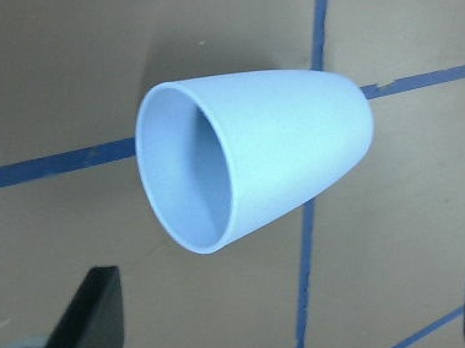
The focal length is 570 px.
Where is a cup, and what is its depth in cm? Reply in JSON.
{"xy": [234, 148], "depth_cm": 23.1}
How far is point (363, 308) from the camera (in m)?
0.443
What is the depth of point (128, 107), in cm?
27.6
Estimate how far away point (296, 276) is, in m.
0.385
